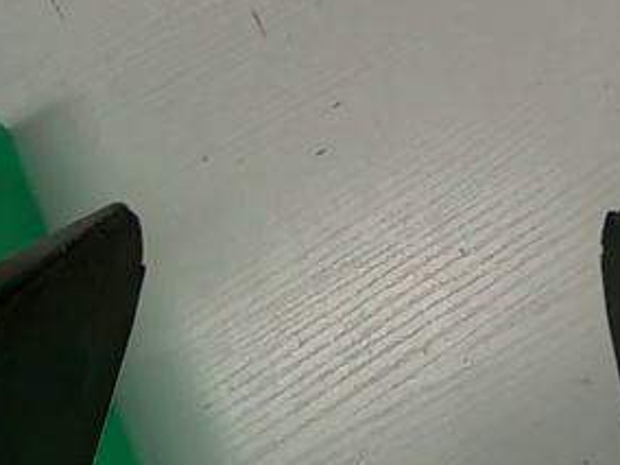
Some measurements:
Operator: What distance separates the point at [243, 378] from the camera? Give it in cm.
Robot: Around 35.1 centimetres.
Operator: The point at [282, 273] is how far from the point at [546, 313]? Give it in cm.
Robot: Best guess: 10.7 centimetres.
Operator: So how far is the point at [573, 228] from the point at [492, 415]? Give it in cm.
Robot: Somewhere around 7.7 centimetres.
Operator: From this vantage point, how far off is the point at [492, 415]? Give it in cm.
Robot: 32.0 centimetres.
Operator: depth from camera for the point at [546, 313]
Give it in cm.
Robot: Roughly 32.1 centimetres from the viewpoint.
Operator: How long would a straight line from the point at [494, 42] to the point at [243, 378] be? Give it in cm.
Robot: Somewhere around 17.1 centimetres.
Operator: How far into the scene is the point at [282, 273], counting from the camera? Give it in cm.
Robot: I'd estimate 35.5 centimetres.
